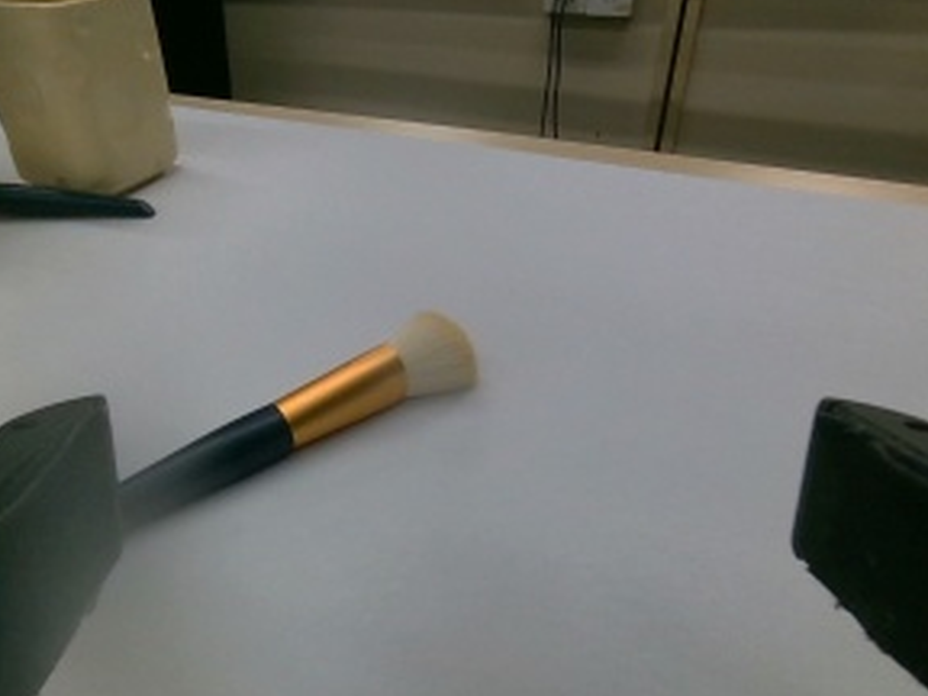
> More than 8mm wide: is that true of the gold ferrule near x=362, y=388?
yes
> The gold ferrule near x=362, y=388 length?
44mm
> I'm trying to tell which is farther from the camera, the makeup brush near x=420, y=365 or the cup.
the cup
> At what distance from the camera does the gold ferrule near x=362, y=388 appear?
237mm
